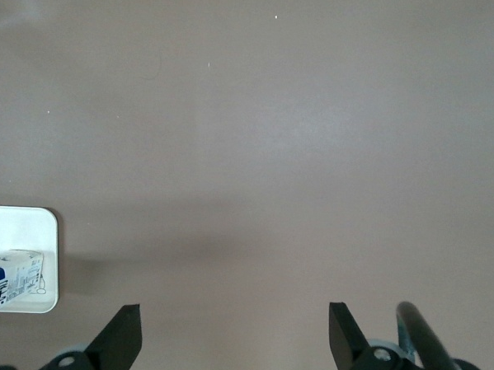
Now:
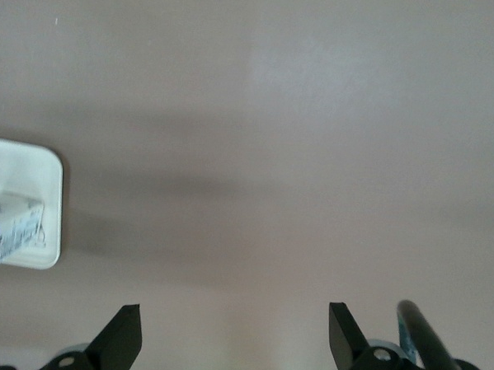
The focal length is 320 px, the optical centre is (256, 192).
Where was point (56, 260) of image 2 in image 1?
[55, 304]
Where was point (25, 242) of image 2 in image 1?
[28, 288]
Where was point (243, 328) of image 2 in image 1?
[226, 348]
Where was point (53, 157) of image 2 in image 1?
[49, 215]
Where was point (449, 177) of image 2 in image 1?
[375, 183]
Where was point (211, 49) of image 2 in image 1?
[164, 114]
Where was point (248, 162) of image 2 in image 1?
[206, 196]
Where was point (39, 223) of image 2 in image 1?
[39, 273]
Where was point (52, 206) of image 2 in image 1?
[50, 255]
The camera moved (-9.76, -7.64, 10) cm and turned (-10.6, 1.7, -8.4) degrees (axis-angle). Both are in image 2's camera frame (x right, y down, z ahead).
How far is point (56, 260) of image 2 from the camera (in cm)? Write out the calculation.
In image 1: (55, 304)
Lens distortion: small
With the camera's turn undone = (55, 304) rotated by (10.6, -1.7, 8.4) degrees = (40, 213)
Shift in y = 213 - 260 = -47 px
Pixels from centre = 213 - 192 = 21 px
Depth = (focal length × move down - pixels from centre × move ahead) / shift = (320 × (-7.64) - 21 × 10) / (-47) = (-2444.8 - 210) / (-47) = -2654.8 / (-47) = 56.5 cm
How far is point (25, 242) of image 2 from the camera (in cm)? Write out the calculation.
In image 1: (28, 288)
Lens distortion: small
With the camera's turn undone = (28, 288) rotated by (10.6, -1.7, 8.4) degrees = (13, 194)
Shift in y = 194 - 242 = -48 px
Pixels from centre = 194 - 192 = 2 px
Depth = (focal length × move down - pixels from centre × move ahead) / shift = (320 × (-7.64) - 2 × 10) / (-48) = (-2444.8 - 20) / (-48) = -2464.8 / (-48) = 51.4 cm
